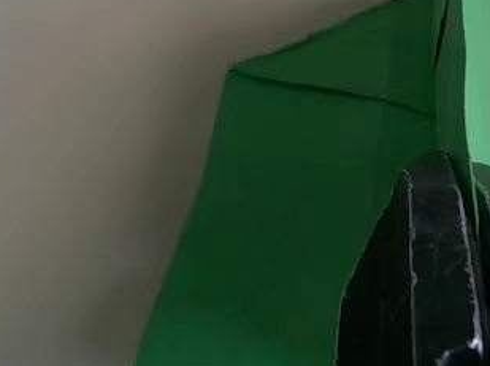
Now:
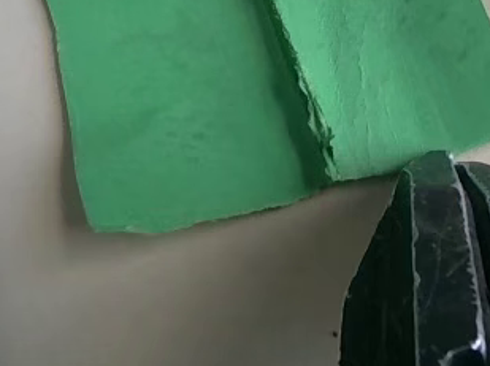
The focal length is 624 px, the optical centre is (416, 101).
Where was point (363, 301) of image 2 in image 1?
on the gripper
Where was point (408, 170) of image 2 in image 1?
on the gripper
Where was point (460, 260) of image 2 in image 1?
on the gripper
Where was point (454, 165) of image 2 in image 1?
on the gripper
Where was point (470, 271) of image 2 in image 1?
on the gripper
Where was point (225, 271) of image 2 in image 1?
out of view
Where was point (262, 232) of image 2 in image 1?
out of view
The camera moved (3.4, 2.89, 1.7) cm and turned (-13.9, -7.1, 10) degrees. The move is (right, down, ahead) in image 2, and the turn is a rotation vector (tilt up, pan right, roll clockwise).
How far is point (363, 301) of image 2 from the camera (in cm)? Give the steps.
Match in image 1: it moves with the camera, so can't triangulate
Depth ≈ 6.5 cm
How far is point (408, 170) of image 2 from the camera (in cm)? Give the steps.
Match in image 1: it moves with the camera, so can't triangulate
Depth ≈ 9.3 cm
